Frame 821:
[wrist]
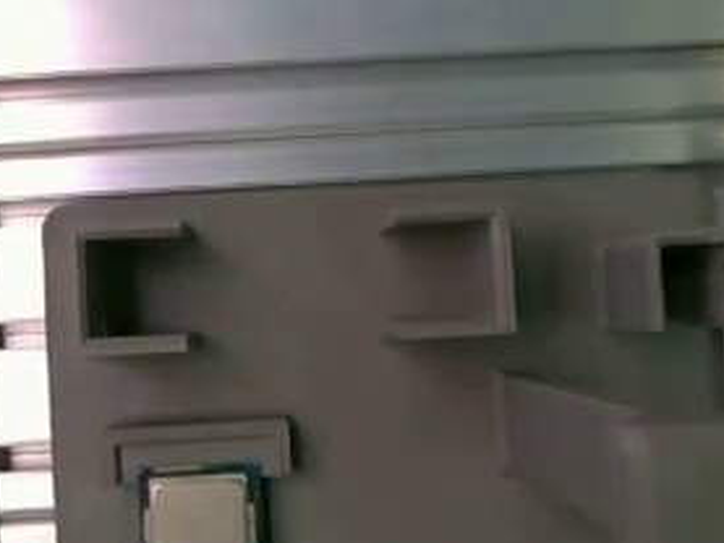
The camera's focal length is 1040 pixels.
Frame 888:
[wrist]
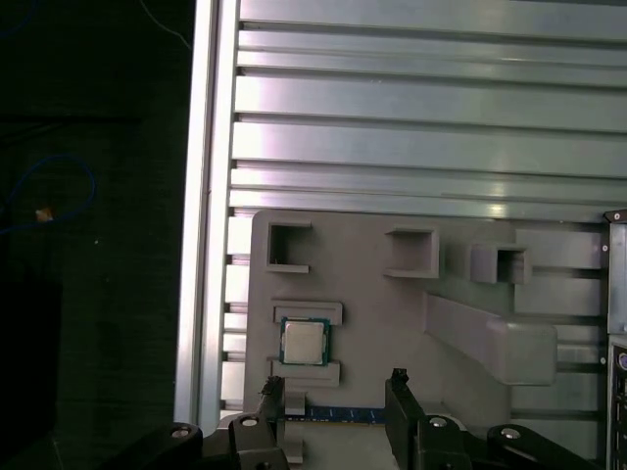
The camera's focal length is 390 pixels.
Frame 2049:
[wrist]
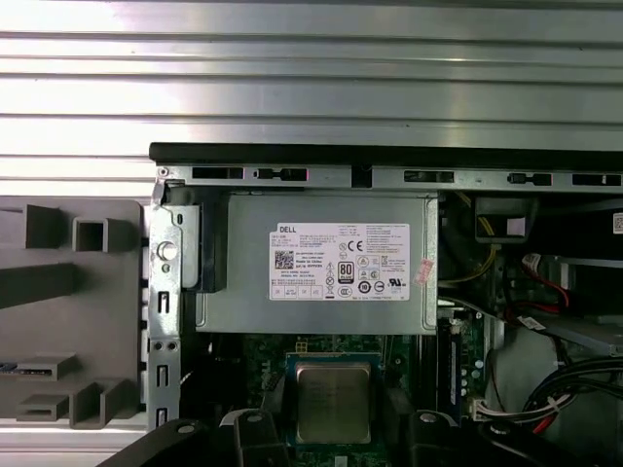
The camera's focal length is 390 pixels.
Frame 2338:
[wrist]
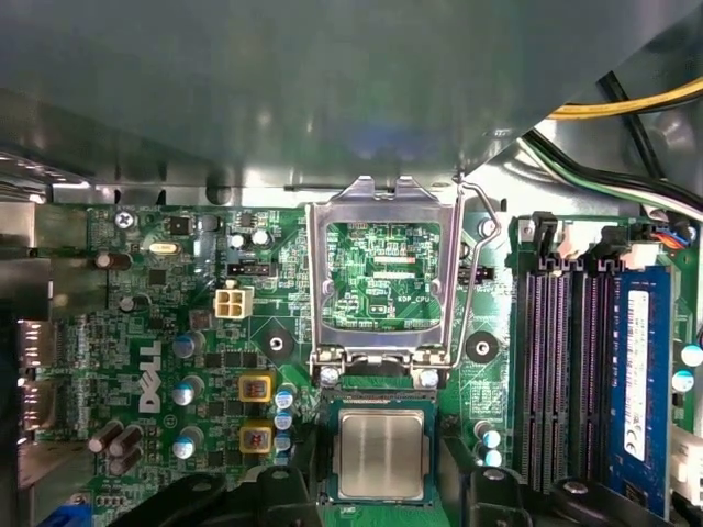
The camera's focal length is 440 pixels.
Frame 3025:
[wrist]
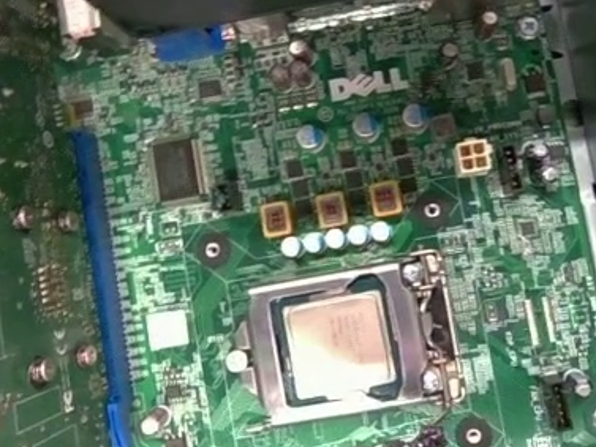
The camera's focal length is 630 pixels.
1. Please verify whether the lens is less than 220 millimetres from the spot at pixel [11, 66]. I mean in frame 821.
no
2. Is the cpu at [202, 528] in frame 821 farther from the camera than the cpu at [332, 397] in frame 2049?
yes
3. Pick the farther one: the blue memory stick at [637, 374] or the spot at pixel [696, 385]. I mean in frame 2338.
the spot at pixel [696, 385]
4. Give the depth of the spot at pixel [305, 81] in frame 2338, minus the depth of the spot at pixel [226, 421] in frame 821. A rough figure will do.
-261 millimetres
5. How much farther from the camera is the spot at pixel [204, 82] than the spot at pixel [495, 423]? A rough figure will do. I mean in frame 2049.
265 millimetres
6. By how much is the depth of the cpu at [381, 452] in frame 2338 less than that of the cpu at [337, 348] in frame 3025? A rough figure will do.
51 millimetres
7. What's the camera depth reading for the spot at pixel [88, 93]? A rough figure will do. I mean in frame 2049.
371 millimetres
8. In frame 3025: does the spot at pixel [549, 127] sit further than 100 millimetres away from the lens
yes
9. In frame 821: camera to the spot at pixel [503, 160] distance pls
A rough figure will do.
348 millimetres
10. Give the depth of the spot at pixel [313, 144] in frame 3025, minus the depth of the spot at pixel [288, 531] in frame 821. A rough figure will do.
-126 millimetres
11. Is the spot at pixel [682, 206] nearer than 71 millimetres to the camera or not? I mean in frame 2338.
no
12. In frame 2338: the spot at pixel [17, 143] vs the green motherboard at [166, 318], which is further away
the green motherboard at [166, 318]
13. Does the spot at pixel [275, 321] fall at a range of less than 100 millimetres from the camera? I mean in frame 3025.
no
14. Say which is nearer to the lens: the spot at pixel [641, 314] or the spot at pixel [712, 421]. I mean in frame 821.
the spot at pixel [712, 421]
